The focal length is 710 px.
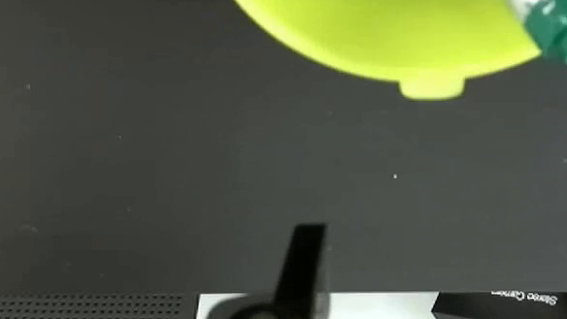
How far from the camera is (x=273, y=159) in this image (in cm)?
34.6

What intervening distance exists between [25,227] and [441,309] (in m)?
0.48

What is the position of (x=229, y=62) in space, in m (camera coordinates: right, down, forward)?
(-0.021, -0.040, 0.297)

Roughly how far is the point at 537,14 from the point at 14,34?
0.740 ft

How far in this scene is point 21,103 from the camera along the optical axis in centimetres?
32.7

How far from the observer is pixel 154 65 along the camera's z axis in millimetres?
302

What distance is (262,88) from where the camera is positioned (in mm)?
307

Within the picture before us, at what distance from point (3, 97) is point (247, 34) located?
0.373ft

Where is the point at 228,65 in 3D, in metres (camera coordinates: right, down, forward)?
(-0.021, -0.038, 0.298)

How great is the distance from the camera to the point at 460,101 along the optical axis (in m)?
0.30

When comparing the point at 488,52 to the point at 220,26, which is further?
the point at 220,26

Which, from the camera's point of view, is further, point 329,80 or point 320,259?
point 329,80

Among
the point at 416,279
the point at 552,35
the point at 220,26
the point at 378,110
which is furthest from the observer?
the point at 416,279

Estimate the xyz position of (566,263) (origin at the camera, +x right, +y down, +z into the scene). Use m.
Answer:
(0.170, 0.063, 0.409)

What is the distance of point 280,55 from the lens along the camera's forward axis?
0.29 m

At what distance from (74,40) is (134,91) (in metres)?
0.03

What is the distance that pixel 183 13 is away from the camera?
278 mm

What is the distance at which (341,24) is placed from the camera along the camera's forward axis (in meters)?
0.16

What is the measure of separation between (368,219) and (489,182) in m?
0.07

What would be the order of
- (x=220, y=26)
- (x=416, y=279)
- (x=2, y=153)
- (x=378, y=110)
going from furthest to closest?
(x=416, y=279)
(x=2, y=153)
(x=378, y=110)
(x=220, y=26)

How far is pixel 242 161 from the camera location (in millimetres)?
349

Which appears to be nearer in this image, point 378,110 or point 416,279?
point 378,110

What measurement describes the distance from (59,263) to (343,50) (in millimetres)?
329
